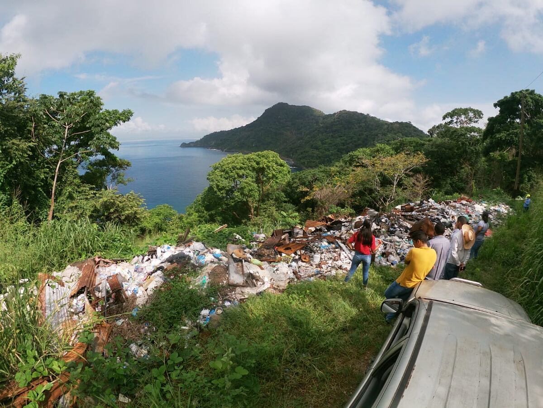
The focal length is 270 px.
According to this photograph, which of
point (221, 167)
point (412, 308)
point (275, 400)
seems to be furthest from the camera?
point (221, 167)

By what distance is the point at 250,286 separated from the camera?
4816 millimetres

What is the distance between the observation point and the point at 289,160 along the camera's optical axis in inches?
2842

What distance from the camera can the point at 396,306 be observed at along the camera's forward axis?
9.97 feet

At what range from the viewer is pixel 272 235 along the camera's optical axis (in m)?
7.91

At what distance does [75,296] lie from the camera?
4.13m

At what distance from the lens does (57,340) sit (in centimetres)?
282

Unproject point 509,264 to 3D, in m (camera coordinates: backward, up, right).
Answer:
(-5.14, -1.17, 4.56)

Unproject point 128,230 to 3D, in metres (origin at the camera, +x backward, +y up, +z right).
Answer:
(-7.76, -0.78, -4.14)

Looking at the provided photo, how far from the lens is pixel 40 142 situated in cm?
1416

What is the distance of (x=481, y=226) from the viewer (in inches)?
205

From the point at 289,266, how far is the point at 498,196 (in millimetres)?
13215

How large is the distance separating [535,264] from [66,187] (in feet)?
63.9

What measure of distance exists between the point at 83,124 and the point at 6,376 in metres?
17.2

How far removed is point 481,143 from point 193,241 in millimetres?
24926

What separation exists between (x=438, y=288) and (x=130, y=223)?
17.5 m

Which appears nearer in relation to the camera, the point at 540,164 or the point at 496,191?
the point at 496,191

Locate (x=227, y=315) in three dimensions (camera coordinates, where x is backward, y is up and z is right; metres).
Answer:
(-3.86, -1.60, -0.63)

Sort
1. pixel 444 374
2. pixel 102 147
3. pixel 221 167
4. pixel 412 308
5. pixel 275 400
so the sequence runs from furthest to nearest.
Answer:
1. pixel 221 167
2. pixel 102 147
3. pixel 275 400
4. pixel 412 308
5. pixel 444 374

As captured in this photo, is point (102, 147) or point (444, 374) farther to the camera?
point (102, 147)

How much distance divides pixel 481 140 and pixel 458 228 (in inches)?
919

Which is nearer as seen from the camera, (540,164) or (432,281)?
(432,281)

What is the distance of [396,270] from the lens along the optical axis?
550 centimetres
